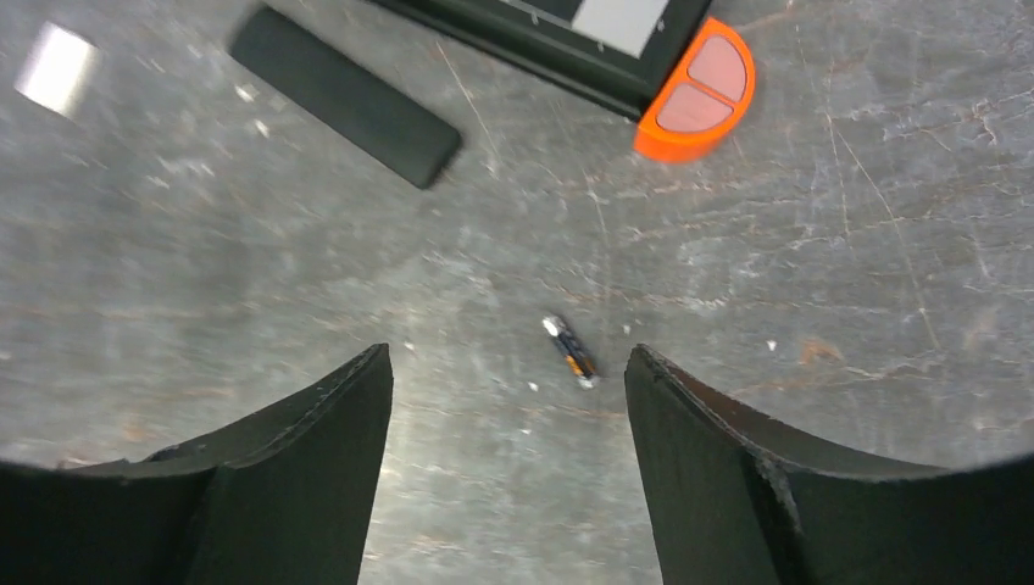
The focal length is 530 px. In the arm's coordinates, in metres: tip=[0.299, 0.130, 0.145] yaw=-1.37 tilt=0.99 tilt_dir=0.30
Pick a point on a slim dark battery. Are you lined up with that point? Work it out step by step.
Slim dark battery: pixel (579, 362)
Going straight down, the gripper lands at: (549, 349)
Offset right in the picture ≈ 0.016 m
Offset up in the picture ≈ -0.006 m
Picture right, in the arm's axes = (cos(yaw), sin(yaw)) = (cos(-1.37), sin(-1.37)) = (0.199, -0.980)
Picture up, in the arm's axes = (-sin(yaw), cos(yaw)) = (0.980, 0.199)
Move = offset right · picture right + offset up · picture up = 0.016 · (0.199, -0.980) + (-0.006) · (0.980, 0.199) = (-0.003, -0.017) m
New position = tip + move = (0.299, 0.130) + (-0.003, -0.017) = (0.296, 0.113) m
Distance to move = √((-0.003)² + (-0.017)²) = 0.017 m
Lined up (within 0.02 m)? 0.017 < 0.02, so yes
